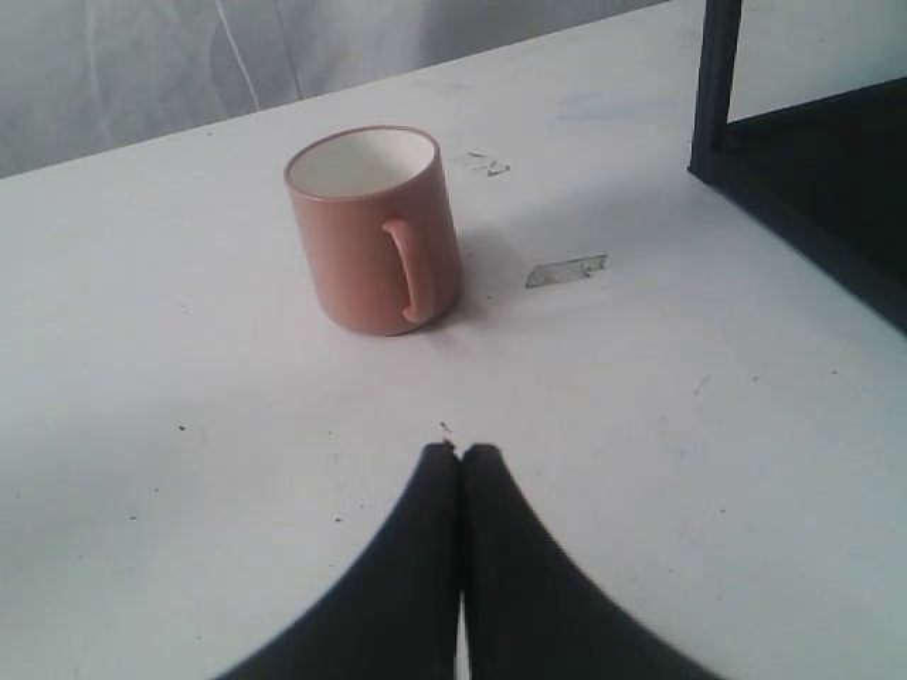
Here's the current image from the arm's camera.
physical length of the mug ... 118 mm
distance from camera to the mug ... 335 mm
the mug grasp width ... 79 mm
